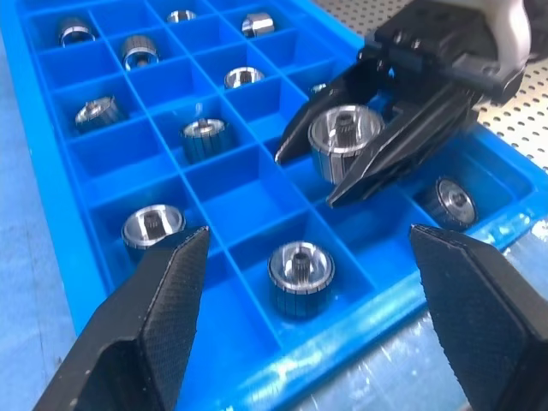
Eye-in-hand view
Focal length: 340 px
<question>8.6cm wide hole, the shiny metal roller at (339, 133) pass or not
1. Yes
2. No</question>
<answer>1</answer>
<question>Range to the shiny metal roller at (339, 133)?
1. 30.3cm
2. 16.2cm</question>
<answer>2</answer>
